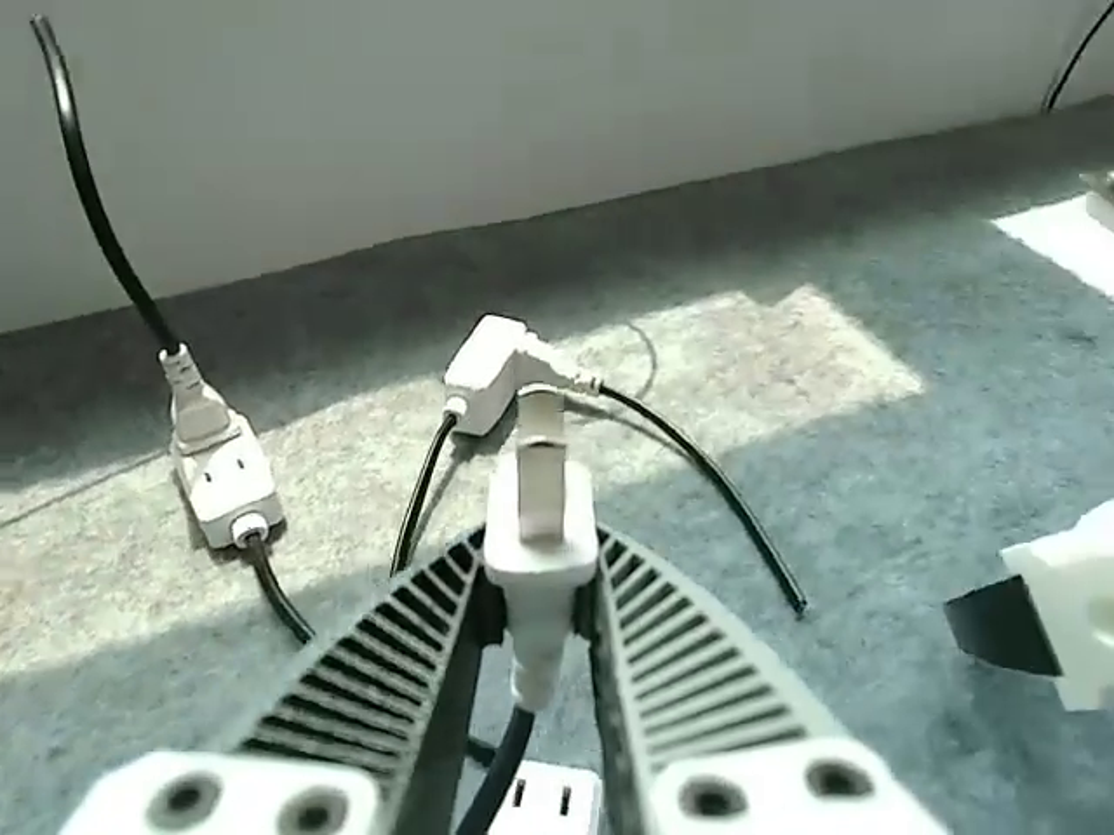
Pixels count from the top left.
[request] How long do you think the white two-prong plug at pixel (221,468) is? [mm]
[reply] about 70 mm
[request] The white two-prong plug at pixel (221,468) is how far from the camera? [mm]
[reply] about 292 mm
